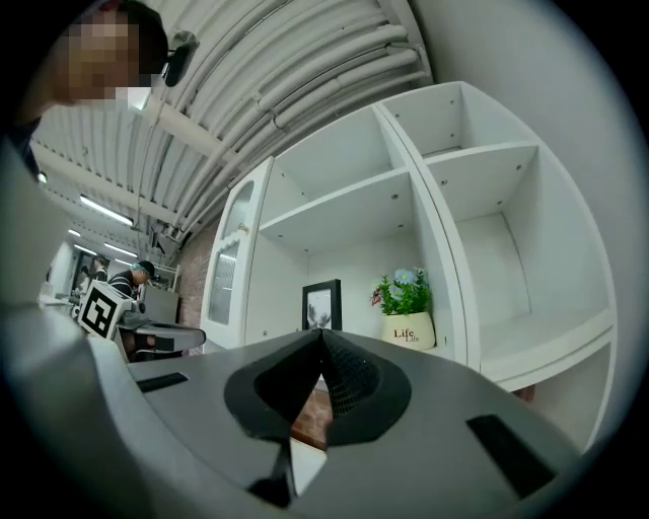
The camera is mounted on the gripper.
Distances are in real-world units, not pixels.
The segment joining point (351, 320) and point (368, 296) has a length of 90 millimeters.
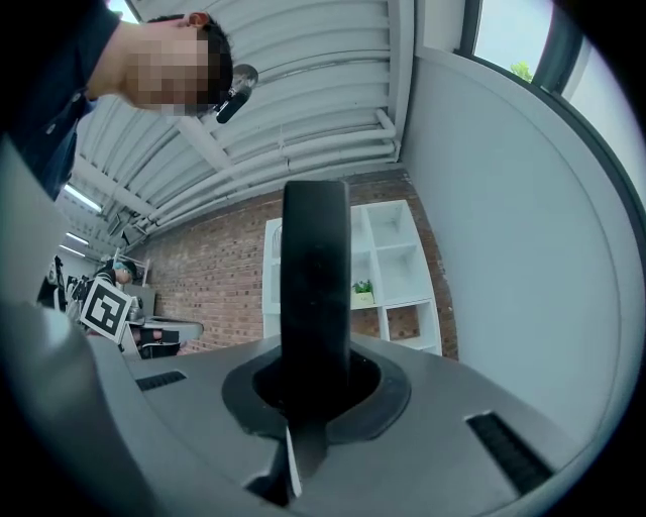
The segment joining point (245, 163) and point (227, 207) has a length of 741 millimeters.
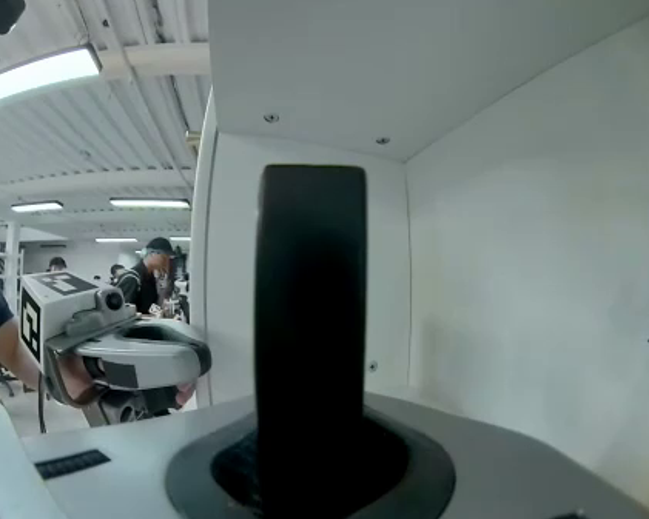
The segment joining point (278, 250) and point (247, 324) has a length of 188 millimeters.
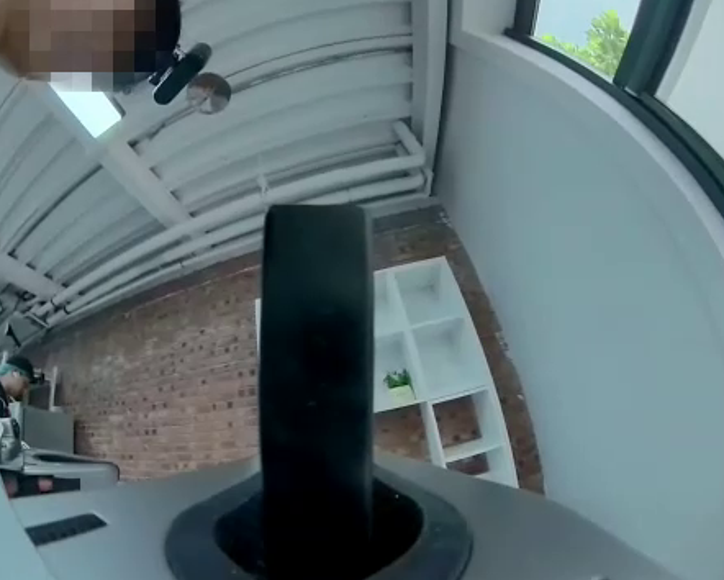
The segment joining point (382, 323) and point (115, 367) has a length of 2202 millimeters.
